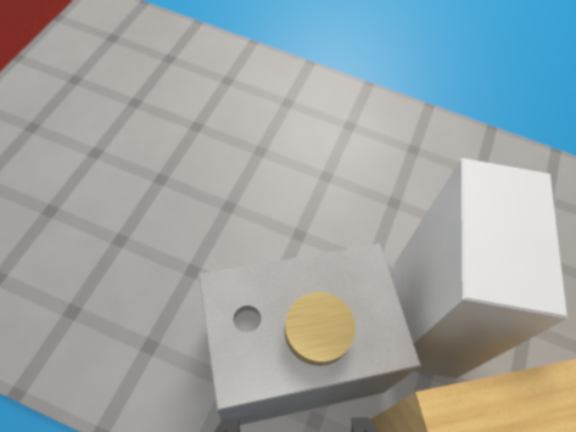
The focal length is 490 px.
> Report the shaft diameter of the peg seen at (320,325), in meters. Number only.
0.028
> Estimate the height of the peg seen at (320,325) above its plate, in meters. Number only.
0.008
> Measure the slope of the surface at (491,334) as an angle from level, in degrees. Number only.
90
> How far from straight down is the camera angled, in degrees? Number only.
29
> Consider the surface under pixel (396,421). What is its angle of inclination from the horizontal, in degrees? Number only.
90
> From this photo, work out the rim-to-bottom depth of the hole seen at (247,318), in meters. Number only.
0.006
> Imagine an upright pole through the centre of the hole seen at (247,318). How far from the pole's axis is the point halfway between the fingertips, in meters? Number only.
0.049
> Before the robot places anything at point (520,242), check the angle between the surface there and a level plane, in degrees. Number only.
0
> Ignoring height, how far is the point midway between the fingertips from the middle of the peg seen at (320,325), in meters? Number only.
0.045
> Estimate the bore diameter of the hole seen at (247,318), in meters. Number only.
0.011
